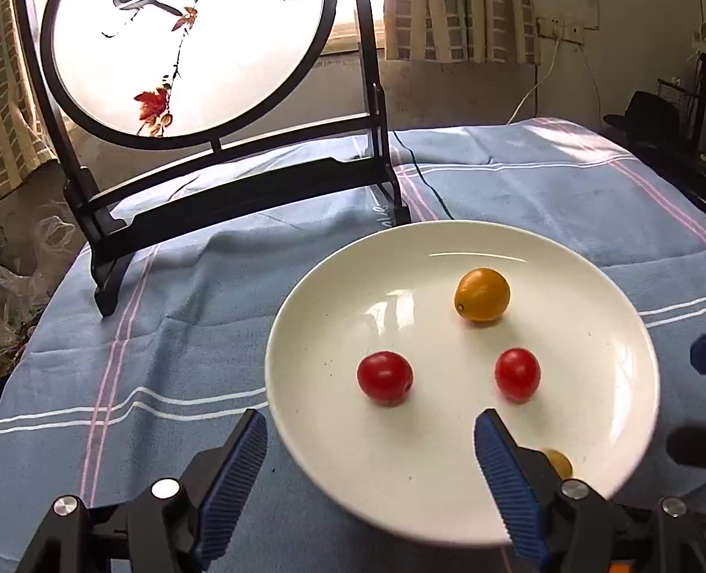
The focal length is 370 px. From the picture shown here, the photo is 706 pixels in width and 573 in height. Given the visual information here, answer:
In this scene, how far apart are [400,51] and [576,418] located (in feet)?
2.936

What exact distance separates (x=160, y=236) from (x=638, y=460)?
0.469 metres

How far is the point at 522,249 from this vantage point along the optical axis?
284 mm

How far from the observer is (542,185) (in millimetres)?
420

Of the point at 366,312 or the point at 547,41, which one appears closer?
the point at 366,312

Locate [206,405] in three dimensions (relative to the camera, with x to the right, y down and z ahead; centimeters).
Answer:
(-10.5, 8.2, 23.7)

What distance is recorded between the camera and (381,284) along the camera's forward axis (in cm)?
29.2

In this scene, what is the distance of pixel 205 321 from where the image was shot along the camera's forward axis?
1.001 ft

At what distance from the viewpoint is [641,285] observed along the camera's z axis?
269mm

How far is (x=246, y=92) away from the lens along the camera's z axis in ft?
1.059

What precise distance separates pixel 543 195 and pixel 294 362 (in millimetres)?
360

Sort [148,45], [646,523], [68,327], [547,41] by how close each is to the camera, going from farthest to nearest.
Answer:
[547,41] > [68,327] > [148,45] > [646,523]

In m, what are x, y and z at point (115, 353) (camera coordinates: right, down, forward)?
(-0.219, 0.056, 0.286)

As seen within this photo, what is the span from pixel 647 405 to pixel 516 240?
173mm

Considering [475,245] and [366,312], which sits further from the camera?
[475,245]

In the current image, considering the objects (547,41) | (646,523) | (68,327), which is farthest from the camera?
(547,41)

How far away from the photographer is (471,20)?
0.713m

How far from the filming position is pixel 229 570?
0.146m

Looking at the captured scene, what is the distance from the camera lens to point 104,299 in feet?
1.116

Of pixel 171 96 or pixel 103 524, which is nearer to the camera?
pixel 103 524

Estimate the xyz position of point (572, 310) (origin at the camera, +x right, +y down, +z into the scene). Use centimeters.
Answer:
(16.5, 1.5, 24.5)

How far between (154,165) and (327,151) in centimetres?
73.5

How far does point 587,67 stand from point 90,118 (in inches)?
52.95
